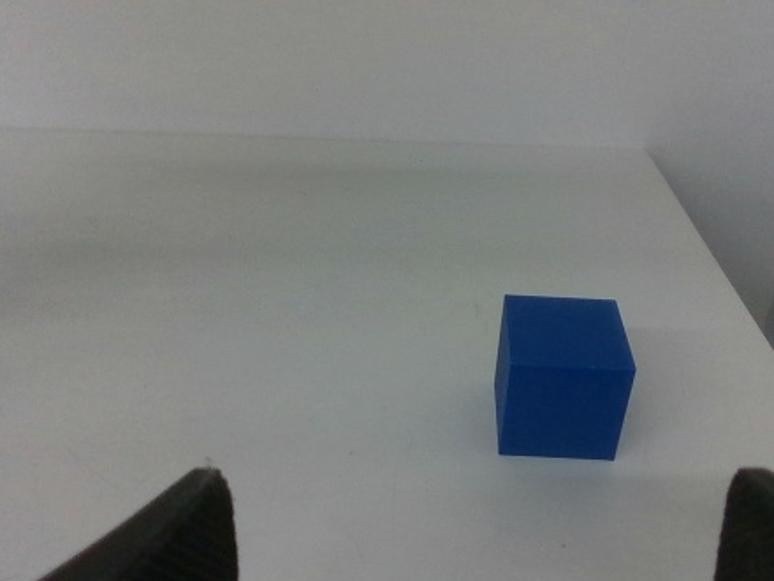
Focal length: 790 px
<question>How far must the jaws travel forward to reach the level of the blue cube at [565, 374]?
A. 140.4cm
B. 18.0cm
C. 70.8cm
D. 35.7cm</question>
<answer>B</answer>
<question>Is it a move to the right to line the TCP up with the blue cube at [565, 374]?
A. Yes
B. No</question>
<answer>A</answer>
